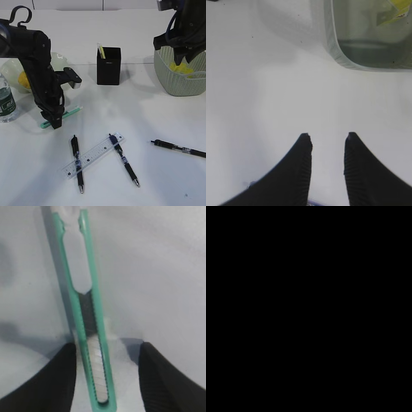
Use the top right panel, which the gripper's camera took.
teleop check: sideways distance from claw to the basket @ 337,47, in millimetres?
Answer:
12 right
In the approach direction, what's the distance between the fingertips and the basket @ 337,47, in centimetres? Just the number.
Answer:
11.2
